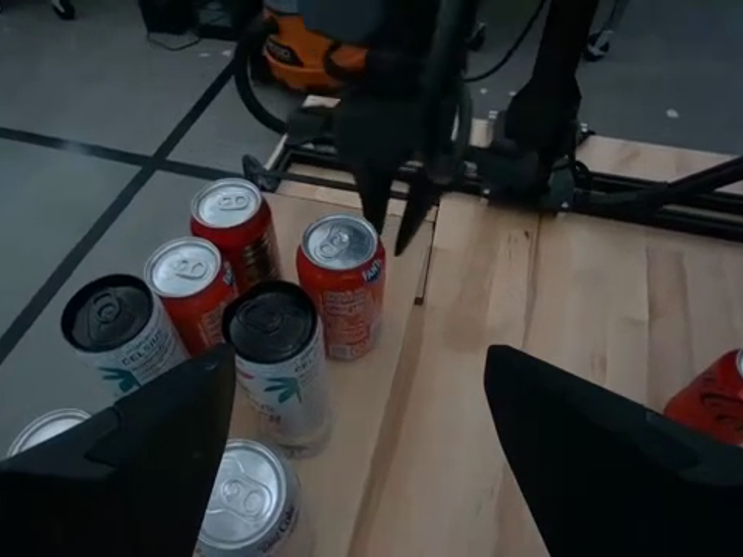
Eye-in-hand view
Suppose a fan blew on the grey can at x=256, y=520 from the side that faces the centre of the picture. Which way would it get pushed, left or right?
left
If the picture were flipped upside down, would the black-topped can at x=273, y=327 be above the grey can at x=256, y=520?
no
